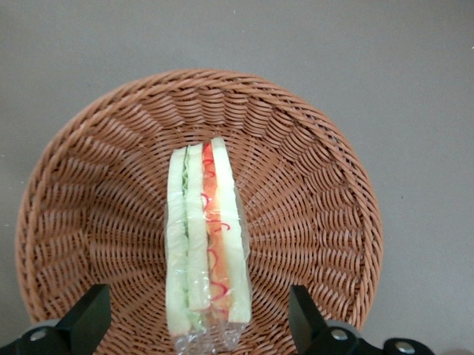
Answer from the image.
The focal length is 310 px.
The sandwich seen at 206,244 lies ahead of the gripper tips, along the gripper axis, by 1 inch.
